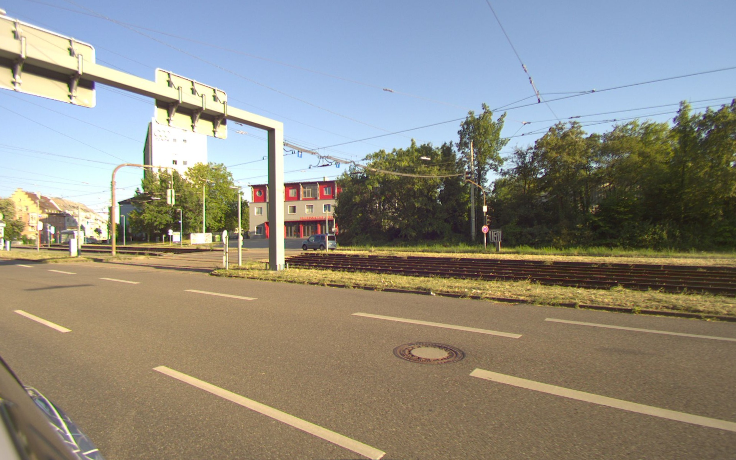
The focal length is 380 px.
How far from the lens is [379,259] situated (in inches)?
948

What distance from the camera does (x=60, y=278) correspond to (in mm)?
13798

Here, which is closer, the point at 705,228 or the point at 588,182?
the point at 705,228

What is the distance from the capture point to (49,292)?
10.1m

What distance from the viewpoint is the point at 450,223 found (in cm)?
4551

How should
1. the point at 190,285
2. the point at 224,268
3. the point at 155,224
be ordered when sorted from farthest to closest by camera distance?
the point at 155,224 → the point at 224,268 → the point at 190,285

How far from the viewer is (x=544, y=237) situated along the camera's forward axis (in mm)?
34571

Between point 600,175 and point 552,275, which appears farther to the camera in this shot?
point 600,175

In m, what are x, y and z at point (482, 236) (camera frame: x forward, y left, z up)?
(41.29, -12.91, -0.84)

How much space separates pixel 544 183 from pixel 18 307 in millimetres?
36927

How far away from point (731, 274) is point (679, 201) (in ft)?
67.3

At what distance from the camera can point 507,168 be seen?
3841 centimetres

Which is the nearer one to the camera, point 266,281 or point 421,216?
point 266,281

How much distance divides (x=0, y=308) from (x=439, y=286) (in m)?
9.75

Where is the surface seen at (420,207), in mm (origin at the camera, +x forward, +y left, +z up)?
(44072, -6749, 2320)

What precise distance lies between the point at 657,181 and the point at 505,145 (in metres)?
14.2

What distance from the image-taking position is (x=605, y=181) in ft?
140

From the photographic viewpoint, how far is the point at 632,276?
1370 cm

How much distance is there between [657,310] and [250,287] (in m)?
9.86

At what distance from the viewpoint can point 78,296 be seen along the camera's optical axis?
368 inches

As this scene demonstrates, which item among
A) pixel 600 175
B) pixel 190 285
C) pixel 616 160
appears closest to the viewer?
pixel 190 285

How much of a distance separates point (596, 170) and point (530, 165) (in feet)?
27.4

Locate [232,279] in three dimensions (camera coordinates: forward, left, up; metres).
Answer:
(14.09, 4.77, -1.81)
